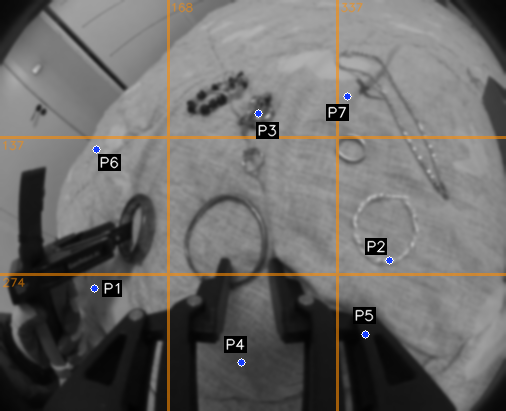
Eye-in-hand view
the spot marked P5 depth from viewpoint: 2 inches
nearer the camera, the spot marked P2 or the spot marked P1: The spot marked P2
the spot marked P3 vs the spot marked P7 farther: The spot marked P3
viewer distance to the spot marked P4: 4 inches
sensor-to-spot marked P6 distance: 13 inches
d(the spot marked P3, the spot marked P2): 6 inches
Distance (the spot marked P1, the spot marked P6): 13 inches
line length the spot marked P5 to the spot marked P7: 6 inches
